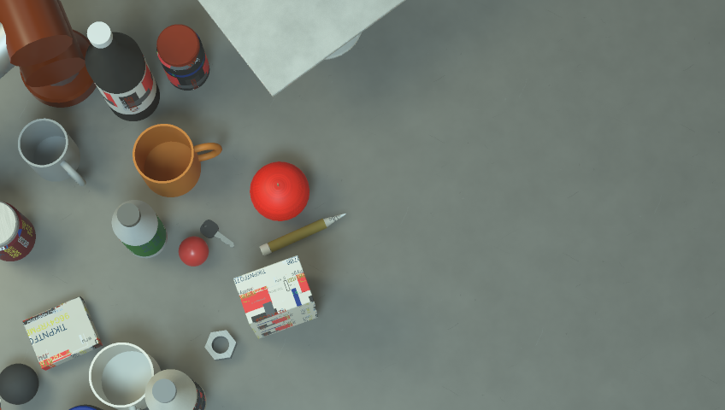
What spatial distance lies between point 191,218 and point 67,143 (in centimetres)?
20.9

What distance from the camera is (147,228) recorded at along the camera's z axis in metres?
2.093

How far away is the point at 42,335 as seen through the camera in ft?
7.117

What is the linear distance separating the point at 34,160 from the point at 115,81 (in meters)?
0.248

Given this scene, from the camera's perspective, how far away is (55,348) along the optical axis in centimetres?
216.5

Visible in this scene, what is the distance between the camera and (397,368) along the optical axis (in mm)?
2188

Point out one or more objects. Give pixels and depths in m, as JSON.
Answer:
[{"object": "bottle", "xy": [120, 73], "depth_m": 2.060}, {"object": "marker", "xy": [298, 234], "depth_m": 2.210}]

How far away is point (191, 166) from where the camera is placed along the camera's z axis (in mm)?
2157

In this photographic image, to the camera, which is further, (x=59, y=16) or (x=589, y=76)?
(x=589, y=76)

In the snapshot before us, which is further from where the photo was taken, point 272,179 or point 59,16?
point 272,179

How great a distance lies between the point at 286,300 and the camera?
2.033 m

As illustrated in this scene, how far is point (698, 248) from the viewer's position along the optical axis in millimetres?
2220

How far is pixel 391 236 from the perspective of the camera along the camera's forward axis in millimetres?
2225

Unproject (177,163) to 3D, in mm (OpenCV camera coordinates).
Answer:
(-266, -60, 2243)

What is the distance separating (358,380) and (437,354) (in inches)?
4.57

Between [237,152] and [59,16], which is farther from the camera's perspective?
[237,152]

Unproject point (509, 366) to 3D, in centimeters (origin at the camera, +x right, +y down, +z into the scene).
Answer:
(20.6, 22.7, 218.8)

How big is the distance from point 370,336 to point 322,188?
22.4 centimetres
